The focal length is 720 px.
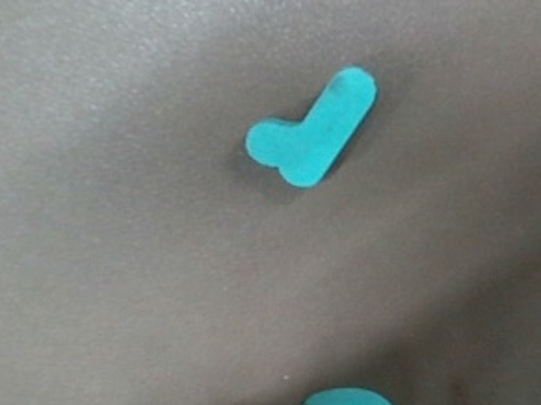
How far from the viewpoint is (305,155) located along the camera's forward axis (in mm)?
136

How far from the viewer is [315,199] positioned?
0.473 feet

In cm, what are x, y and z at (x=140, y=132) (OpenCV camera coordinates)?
(-2.5, -1.4, 14.5)

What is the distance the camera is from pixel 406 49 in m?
0.136

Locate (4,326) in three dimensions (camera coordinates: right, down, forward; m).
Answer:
(-0.053, 0.025, 0.156)

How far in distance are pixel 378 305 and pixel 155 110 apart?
5.9 centimetres

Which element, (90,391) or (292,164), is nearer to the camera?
(292,164)

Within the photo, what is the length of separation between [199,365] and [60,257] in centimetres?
3.5

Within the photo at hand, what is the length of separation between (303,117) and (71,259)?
0.054 m

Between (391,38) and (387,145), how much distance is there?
0.069 ft

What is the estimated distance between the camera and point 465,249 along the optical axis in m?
0.143

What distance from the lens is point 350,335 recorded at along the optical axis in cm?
14.9

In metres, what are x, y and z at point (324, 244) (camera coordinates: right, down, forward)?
(0.011, 0.008, 0.146)

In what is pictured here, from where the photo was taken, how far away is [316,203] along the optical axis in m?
0.144

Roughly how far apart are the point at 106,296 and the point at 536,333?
0.291 ft

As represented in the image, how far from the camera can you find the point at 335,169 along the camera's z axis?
14.3 cm

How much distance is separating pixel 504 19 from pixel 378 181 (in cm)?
4.0

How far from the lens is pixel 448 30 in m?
0.135

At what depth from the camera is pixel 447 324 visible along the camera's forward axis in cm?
14.7
